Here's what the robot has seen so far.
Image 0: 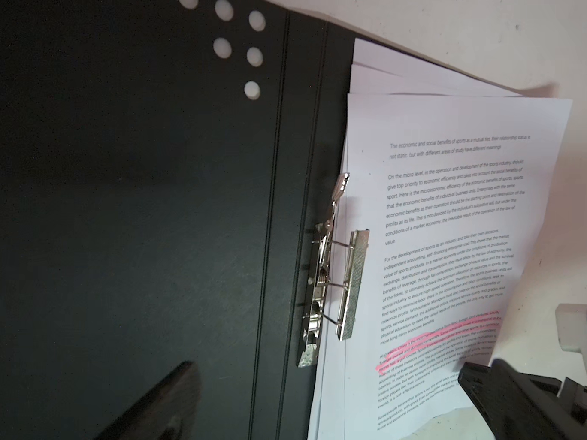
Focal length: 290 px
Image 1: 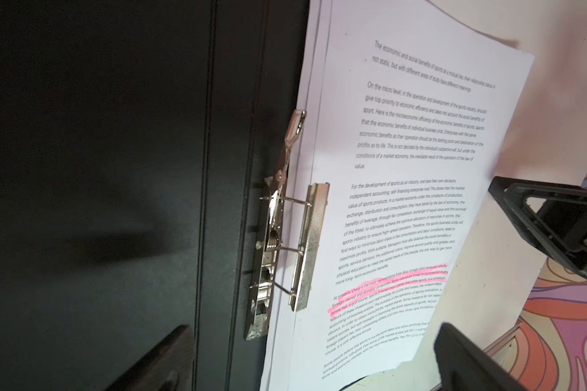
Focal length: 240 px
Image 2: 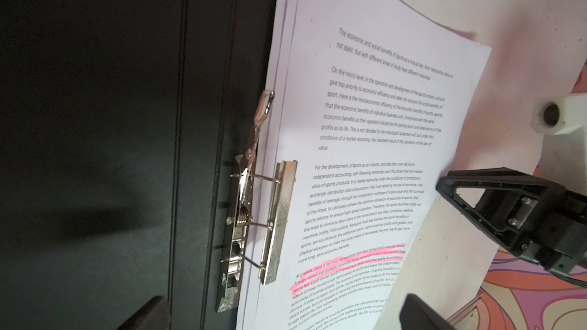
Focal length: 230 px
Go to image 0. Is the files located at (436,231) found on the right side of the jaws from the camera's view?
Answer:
Yes.
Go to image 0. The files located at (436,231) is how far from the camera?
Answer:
Measured from the camera, the files located at (436,231) is 9 inches away.
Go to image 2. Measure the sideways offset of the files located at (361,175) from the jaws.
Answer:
The left/right displacement of the files located at (361,175) relative to the tool tip is 3 inches right.
